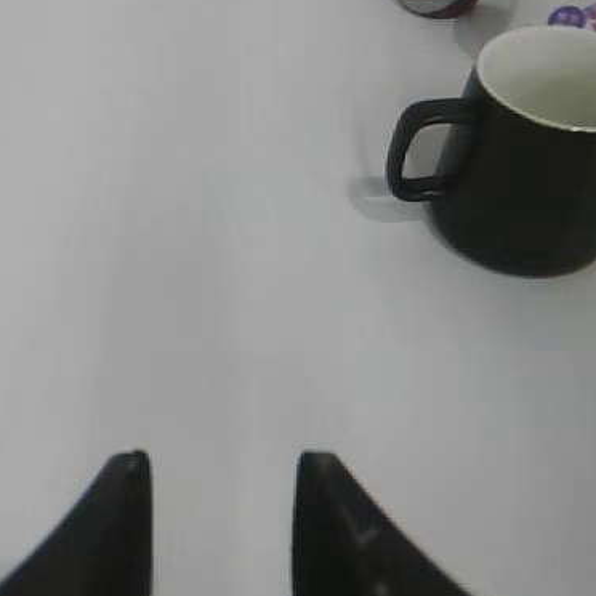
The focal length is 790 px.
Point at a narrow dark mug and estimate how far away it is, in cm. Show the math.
Position in the image: (507, 201)
Endpoints: (474, 259), (567, 27)
Span in the image = √((567 - 474)² + (259 - 27)²) = 250 px
Physical span ≈ 11.5 cm
Distance = focal length × physical span / span in the image = 790 × 11.5 / 250 = 36.3 cm
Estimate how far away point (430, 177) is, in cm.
39.2
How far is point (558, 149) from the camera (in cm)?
33.1
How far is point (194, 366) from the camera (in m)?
0.34
